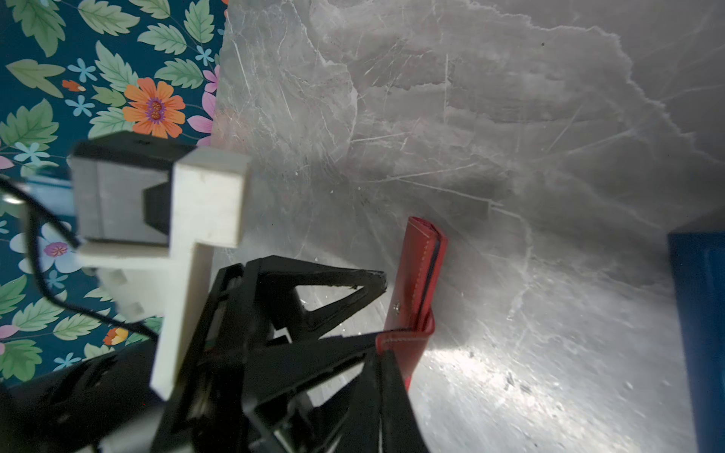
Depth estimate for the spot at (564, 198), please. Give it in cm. around 15 cm
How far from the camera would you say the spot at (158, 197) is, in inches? around 3 in
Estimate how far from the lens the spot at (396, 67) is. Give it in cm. around 23 cm
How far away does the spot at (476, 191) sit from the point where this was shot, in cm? around 18 cm
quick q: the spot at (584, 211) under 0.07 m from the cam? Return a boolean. false
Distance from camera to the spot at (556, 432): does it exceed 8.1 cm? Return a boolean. true
